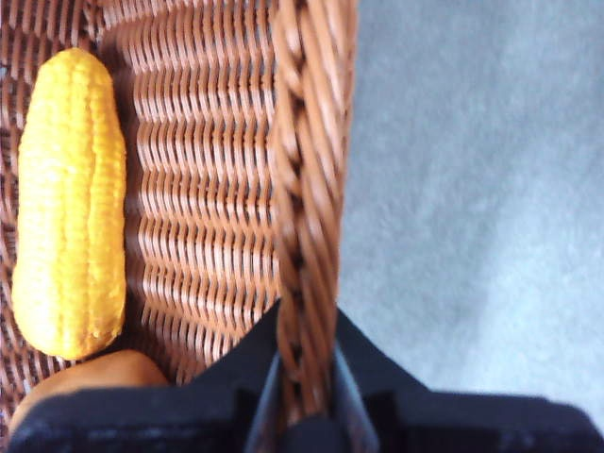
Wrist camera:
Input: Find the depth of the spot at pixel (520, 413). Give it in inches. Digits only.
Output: 2.2
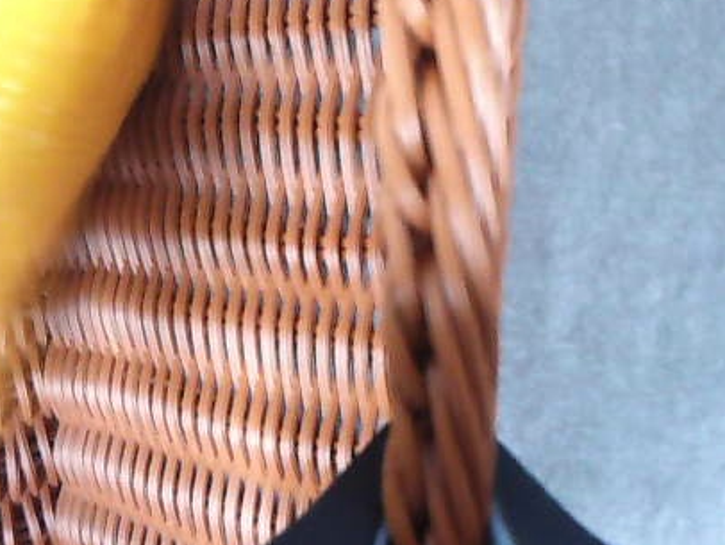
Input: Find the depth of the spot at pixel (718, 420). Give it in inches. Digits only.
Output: 8.9
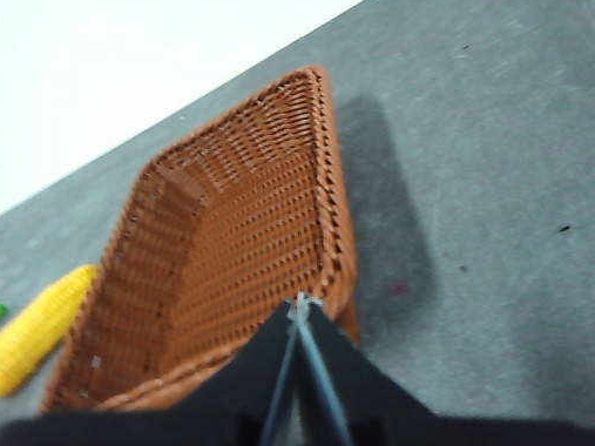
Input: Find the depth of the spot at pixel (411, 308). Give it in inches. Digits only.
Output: 11.2
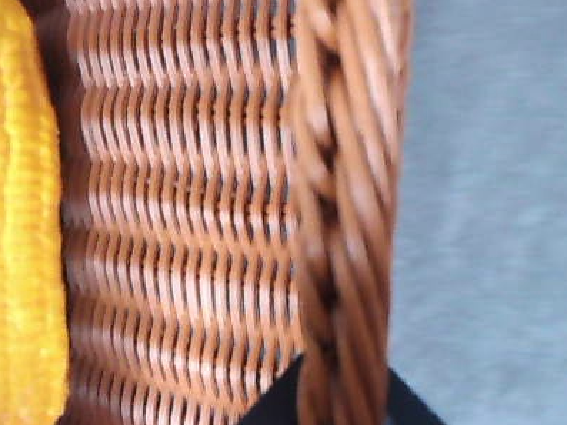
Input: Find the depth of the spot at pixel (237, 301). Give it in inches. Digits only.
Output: 7.1
